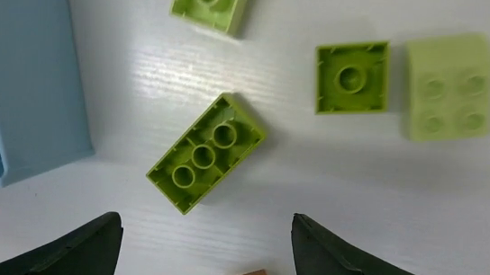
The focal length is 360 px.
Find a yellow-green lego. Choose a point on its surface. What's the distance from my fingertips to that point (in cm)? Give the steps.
Where the fingertips would meet: pixel (204, 221), depth ≈ 14.9 cm
Yellow-green lego: pixel (449, 68), depth ≈ 15.3 cm
Ahead = object depth - fingertip depth = 15.3 - 14.9 = 0.4 cm
Right of the fingertips ≈ 10.7 cm
Down from the fingertips ≈ -6.6 cm
Straight-line distance = √(ahead² + right² + down²) = √(0.4² + 10.7² + (-6.6)²) = 12.6 cm
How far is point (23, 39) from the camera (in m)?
0.172
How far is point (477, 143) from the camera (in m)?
0.175
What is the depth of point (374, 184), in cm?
19.1
